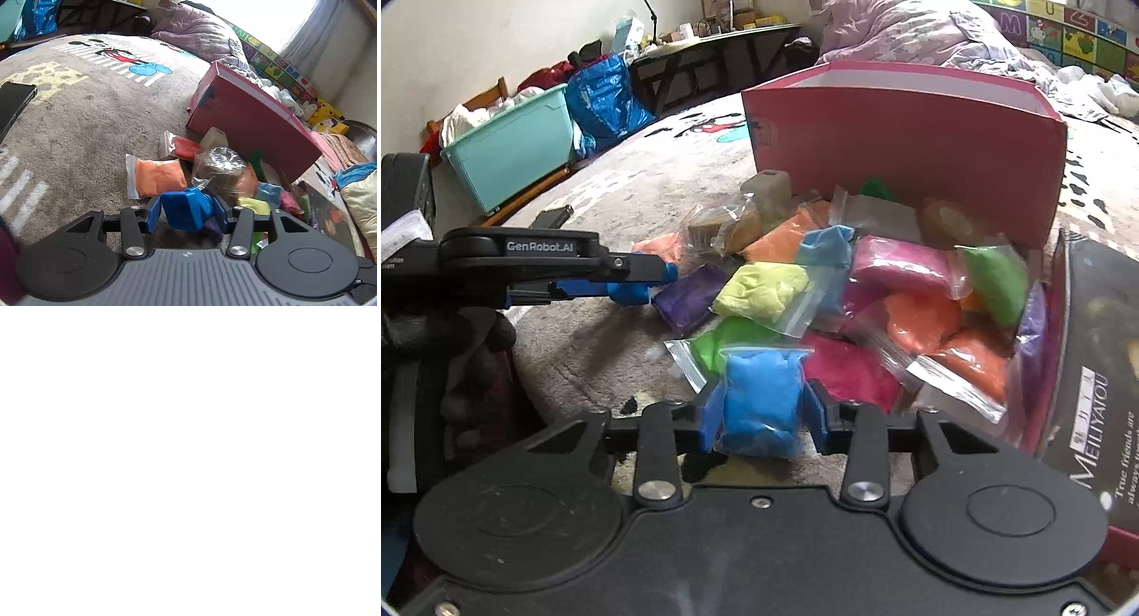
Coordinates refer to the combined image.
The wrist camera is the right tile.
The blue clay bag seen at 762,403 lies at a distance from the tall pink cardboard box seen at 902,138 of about 0.216 meters.
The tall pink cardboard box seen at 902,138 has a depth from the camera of 0.224 meters.
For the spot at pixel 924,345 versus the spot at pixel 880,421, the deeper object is the spot at pixel 924,345.
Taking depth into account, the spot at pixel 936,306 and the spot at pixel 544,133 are 1.264 meters apart.
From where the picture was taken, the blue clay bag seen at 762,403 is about 0.117 meters away.
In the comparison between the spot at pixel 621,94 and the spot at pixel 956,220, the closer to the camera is the spot at pixel 956,220.
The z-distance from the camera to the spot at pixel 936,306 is 0.171 meters.
